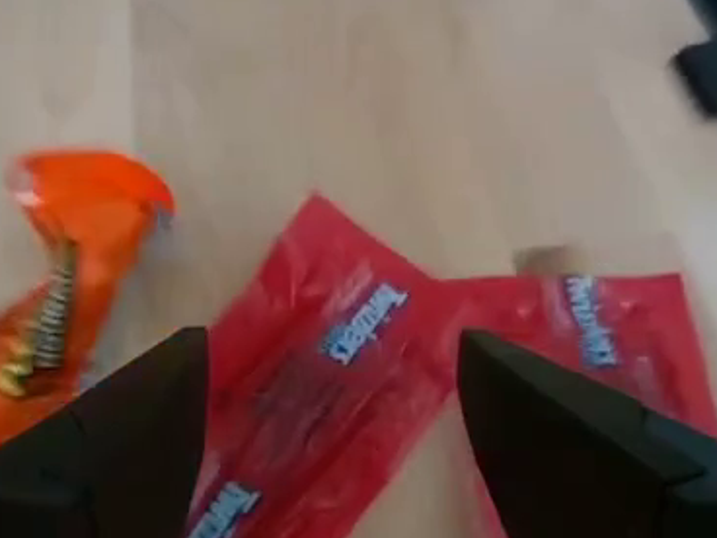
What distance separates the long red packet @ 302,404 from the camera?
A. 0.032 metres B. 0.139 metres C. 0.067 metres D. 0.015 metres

B

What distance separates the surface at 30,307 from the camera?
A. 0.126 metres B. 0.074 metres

A

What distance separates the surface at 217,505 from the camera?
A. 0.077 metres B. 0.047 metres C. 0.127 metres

C

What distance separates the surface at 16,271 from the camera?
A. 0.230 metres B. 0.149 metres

B

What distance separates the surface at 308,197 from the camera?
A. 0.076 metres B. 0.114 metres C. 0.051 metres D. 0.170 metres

D

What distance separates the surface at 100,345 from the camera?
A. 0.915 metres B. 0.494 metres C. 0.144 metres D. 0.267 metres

C

